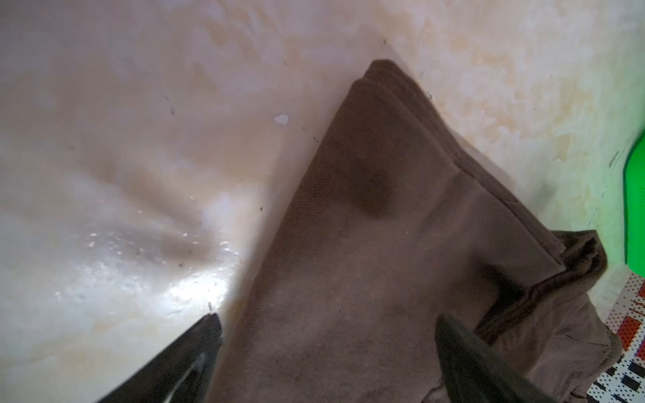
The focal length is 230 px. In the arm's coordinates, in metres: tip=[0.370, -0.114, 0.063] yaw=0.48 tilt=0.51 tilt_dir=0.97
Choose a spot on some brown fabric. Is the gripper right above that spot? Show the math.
Brown fabric: at (406, 238)
Where the gripper would land: (295, 277)
Gap right in the image ≈ 0.073 m
Gap up in the image ≈ 0.012 m
Image right, in the arm's axes = (cos(yaw), sin(yaw)) = (cos(0.48), sin(0.48)) = (0.887, 0.462)
Image up, in the arm's axes = (-sin(yaw), cos(yaw)) = (-0.462, 0.887)
Move = gap right × image right + gap up × image up = 0.073 × (0.887, 0.462) + 0.012 × (-0.462, 0.887) = (0.059, 0.044) m
New position = tip + move = (0.370, -0.114) + (0.059, 0.044) = (0.429, -0.070) m
Distance to move = √(0.059² + 0.044²) = 0.074 m
Lined up (within 0.02 m)? 0.074 ≥ 0.02, so no
